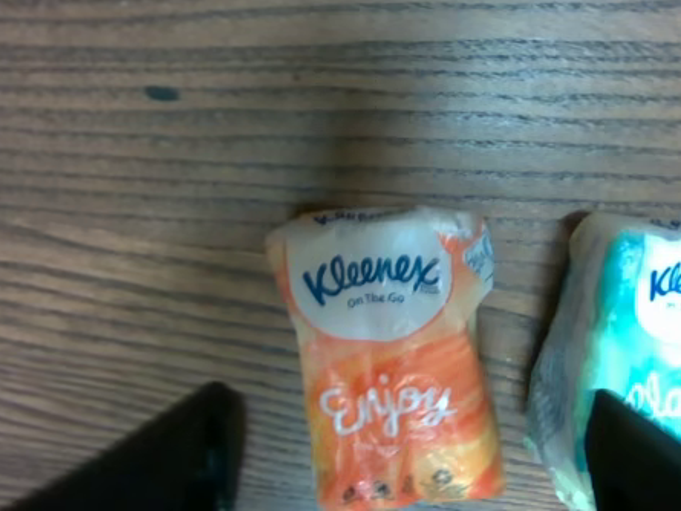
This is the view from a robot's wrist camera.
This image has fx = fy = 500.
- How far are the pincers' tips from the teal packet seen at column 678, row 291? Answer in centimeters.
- I estimate 6.9cm.
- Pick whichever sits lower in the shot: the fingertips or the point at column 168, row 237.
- The fingertips are lower in the shot.
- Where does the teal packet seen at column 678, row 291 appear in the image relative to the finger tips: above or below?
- The teal packet seen at column 678, row 291 appears above the finger tips in the image.
